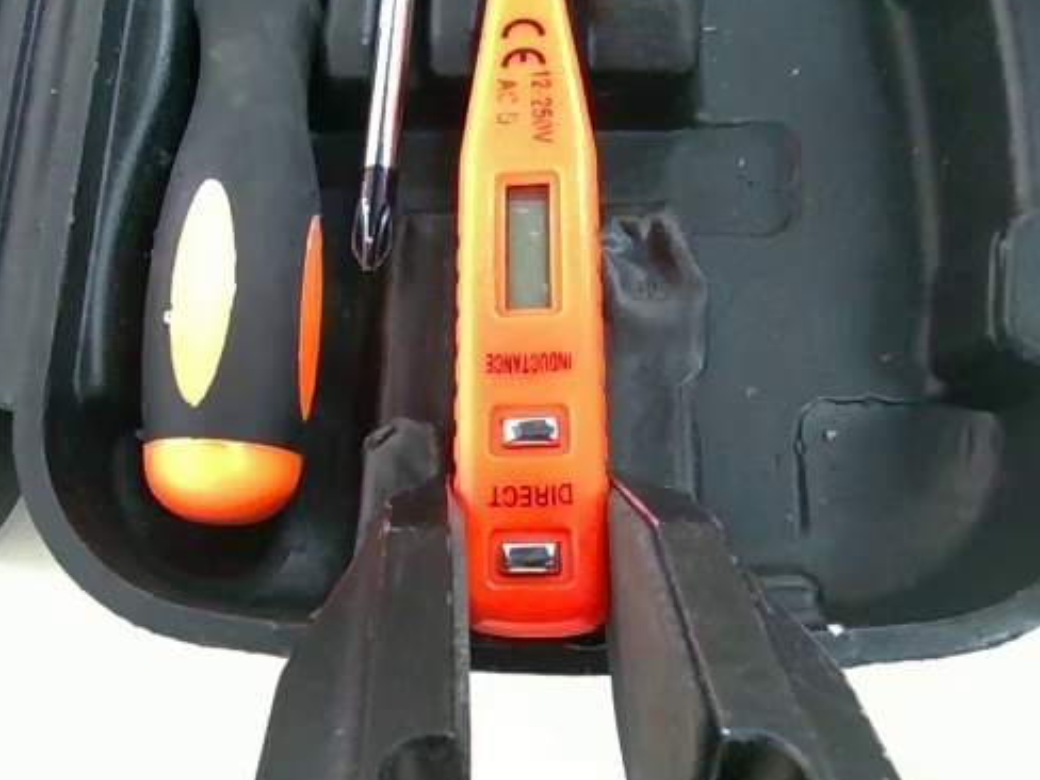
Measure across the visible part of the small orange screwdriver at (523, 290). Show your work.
Real size ≈ 1.6 cm
Opposite edges: (457, 290), (602, 290)
Size in the image = 602 - 457 = 145 px
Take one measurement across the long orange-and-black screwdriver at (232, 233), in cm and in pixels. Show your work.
Real size ≈ 2.2 cm
Opposite edges: (158, 233), (318, 233)
Size in the image = 318 - 158 = 160 px
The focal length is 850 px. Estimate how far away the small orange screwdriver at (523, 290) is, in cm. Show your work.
Distance from the camera = focal length × real size / size in the image = 850 × 1.6 / 145 = 9.4 cm
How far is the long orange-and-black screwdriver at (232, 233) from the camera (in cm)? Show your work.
Distance from the camera = focal length × real size / size in the image = 850 × 2.2 / 160 = 11.7 cm
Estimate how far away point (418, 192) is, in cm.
12.9
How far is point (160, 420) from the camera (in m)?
0.11
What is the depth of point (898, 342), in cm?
12.3
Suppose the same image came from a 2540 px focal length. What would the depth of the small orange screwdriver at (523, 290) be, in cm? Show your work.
Distance from the camera = focal length × real size / size in the image = 2540 × 1.6 / 145 = 28.0 cm
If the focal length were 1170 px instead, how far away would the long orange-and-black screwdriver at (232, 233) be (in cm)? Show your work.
Distance from the camera = focal length × real size / size in the image = 1170 × 2.2 / 160 = 16.1 cm
